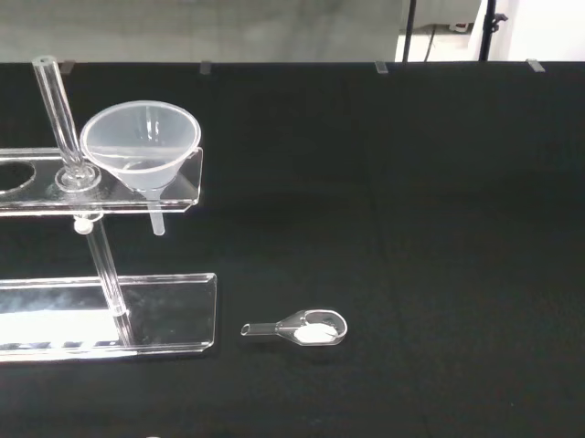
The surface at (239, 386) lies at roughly 53 centimeters from the camera.
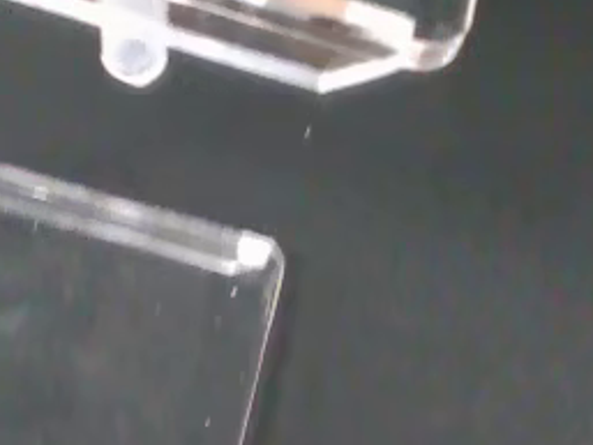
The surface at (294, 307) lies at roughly 34 centimeters from the camera.
